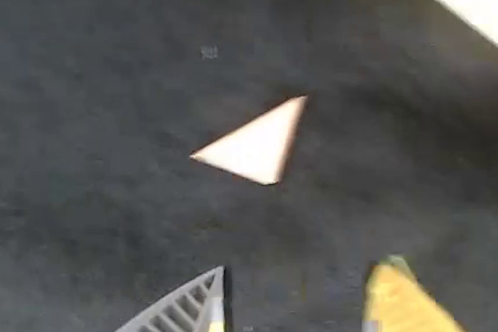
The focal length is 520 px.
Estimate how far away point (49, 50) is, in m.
0.232
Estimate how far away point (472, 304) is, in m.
0.232
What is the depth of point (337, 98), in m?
0.210
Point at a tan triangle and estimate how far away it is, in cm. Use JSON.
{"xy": [252, 145], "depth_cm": 22.6}
